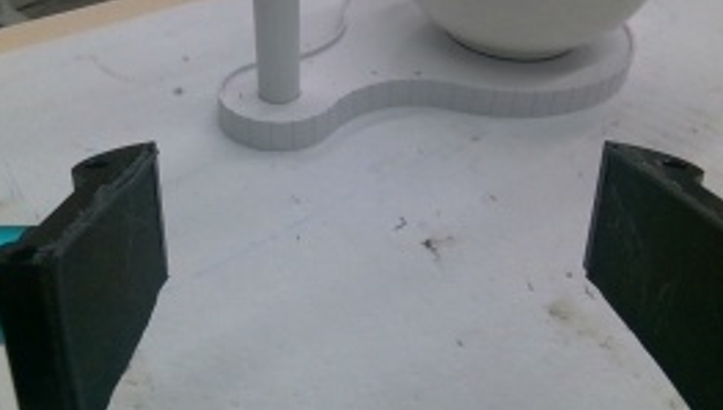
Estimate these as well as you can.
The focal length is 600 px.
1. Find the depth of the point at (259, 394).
Approx. 7.2 inches
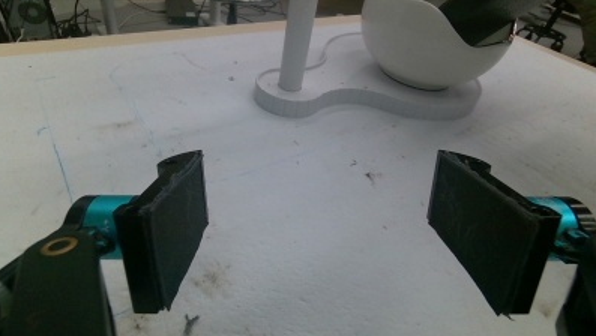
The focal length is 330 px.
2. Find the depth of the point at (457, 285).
Approx. 6.9 inches
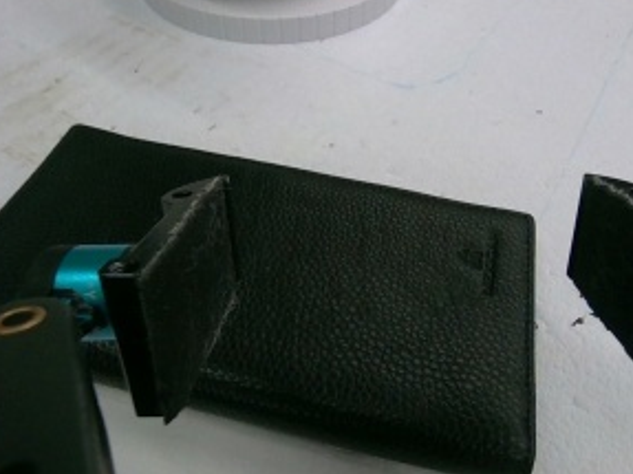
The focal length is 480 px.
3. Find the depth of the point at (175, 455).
Approx. 5.7 inches
